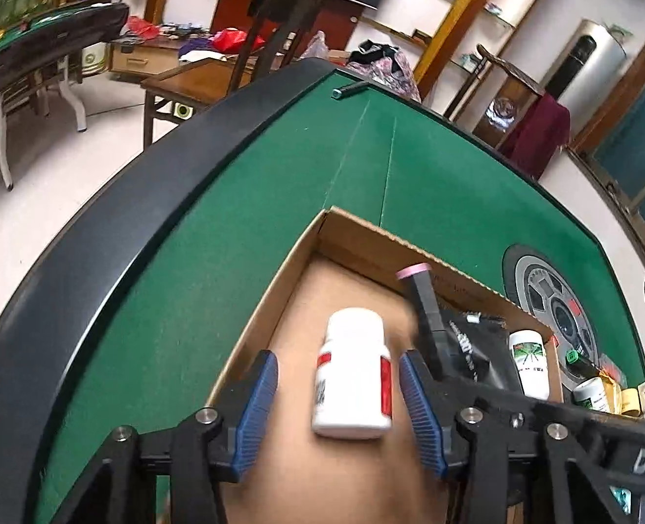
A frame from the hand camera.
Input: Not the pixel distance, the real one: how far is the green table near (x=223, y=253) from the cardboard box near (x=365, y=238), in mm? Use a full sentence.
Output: As the crow flies, the green table near (x=223, y=253) to the cardboard box near (x=365, y=238) is 85 mm.
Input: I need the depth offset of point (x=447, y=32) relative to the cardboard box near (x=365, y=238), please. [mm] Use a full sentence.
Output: The front-to-back separation from the cardboard box near (x=365, y=238) back to point (x=447, y=32) is 1214 mm.
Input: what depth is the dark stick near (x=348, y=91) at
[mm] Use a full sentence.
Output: By my estimate, the dark stick near (x=348, y=91) is 412 mm from the camera.
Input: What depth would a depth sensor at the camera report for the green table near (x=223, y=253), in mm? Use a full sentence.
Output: The scene depth at the green table near (x=223, y=253) is 174 mm.
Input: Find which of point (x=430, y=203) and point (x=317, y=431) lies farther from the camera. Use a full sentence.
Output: Of point (x=430, y=203) and point (x=317, y=431), the camera is farther from point (x=430, y=203).
